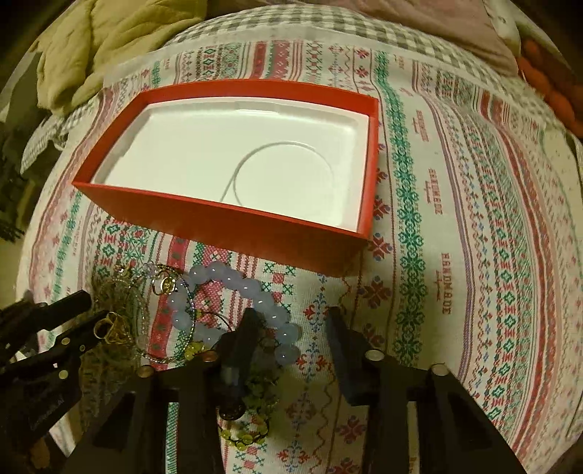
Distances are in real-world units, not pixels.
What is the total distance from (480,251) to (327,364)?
0.134 meters

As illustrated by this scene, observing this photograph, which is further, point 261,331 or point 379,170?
point 379,170

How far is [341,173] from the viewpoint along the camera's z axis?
0.354ft

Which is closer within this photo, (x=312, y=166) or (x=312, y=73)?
(x=312, y=166)

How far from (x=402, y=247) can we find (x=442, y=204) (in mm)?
54

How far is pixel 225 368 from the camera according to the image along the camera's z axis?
7.3 centimetres

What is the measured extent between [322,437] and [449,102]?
1.177ft

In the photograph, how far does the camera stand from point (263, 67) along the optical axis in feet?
0.668

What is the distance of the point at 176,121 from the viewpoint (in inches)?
4.87

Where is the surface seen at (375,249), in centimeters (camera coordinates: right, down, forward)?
(5.1, -0.4, 13.0)

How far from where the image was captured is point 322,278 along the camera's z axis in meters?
0.126

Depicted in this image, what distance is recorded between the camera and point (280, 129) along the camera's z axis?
4.61 inches

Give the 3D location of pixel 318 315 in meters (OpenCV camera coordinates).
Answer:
(0.014, 0.032, 0.120)

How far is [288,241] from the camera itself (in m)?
0.094

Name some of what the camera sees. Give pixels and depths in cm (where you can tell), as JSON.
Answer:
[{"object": "white moulded liner", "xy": [255, 160], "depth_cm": 11.2}, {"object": "crumpled tan blanket", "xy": [109, 40]}]

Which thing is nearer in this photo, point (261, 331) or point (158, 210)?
point (158, 210)

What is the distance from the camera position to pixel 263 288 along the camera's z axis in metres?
0.126

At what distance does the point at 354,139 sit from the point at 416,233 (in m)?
0.072
